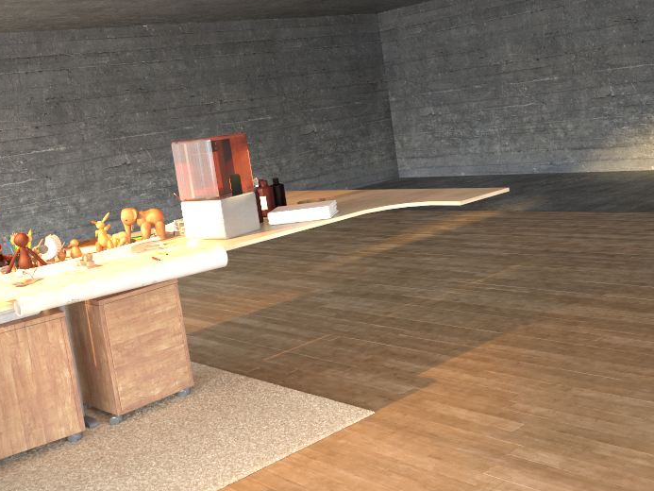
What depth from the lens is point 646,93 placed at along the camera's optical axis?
974 cm

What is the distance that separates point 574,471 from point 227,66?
9156 millimetres

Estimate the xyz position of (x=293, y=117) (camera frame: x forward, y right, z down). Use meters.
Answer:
(11.80, -0.48, -1.82)

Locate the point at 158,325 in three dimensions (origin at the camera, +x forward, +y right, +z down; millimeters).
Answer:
(3857, -769, 360)

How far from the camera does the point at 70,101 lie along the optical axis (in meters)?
9.70

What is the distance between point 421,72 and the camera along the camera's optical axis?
1236 cm

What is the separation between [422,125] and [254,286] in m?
6.98

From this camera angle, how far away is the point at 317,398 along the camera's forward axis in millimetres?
3706

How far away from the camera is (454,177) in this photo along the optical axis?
12076 mm

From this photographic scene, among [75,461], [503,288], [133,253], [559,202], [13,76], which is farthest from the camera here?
[13,76]

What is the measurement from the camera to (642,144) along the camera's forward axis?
994 cm

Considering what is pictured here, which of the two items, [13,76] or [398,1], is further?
[398,1]

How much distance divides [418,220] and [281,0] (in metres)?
3.31

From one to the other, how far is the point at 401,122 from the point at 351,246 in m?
6.02

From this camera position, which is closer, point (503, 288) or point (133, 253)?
point (133, 253)

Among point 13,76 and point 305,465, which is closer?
point 305,465

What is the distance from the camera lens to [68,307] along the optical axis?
3.89 m

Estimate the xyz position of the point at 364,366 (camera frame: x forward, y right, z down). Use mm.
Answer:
(4056, 183, 581)

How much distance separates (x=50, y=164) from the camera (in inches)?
378

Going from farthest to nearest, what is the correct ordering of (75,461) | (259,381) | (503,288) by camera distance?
(503,288)
(259,381)
(75,461)

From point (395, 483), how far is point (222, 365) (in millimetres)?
1780

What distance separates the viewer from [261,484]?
2972 millimetres

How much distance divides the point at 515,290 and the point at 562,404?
183 centimetres
